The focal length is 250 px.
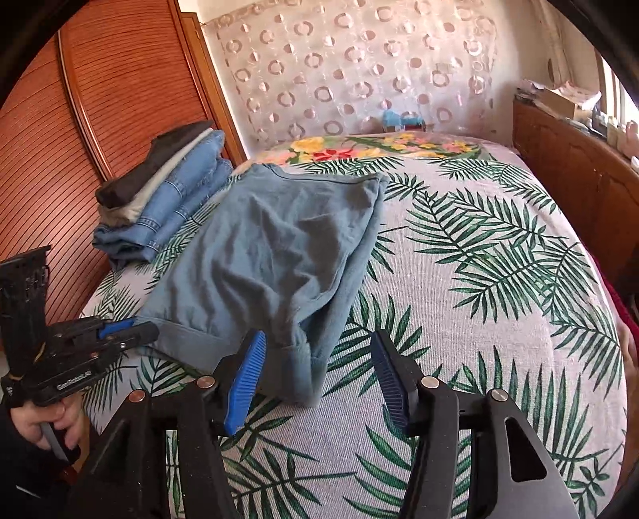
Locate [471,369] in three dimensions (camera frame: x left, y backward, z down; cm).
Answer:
(-9.9, -13.5, 5.7)

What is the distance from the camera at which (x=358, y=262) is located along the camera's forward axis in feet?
0.707

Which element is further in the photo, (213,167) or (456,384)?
(213,167)

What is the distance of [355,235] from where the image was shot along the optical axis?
23.4cm

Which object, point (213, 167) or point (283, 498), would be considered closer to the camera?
point (283, 498)

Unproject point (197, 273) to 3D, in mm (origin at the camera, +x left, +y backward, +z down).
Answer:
(121, -249, -7)

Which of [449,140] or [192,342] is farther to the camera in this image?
[449,140]

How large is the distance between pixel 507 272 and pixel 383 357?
162 mm

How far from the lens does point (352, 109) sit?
1.714 m

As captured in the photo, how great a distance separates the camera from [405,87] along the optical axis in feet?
4.817

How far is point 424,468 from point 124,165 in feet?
3.519

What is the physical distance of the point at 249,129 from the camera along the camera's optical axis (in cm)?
202.2

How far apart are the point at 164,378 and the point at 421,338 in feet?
0.697

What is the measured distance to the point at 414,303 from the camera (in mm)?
181

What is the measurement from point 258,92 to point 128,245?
209.0 centimetres

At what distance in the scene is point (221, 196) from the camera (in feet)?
1.404

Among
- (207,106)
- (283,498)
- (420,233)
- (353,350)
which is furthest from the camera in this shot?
(207,106)

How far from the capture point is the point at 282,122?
6.274 ft

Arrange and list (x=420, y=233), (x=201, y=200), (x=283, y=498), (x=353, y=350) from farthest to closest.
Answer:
(x=201, y=200)
(x=420, y=233)
(x=353, y=350)
(x=283, y=498)

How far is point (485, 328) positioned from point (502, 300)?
0.032 metres

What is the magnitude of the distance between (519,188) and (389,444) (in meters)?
0.339

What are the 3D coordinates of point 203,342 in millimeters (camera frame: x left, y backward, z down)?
(92, -197, 52)

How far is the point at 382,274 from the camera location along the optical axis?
20.7 centimetres
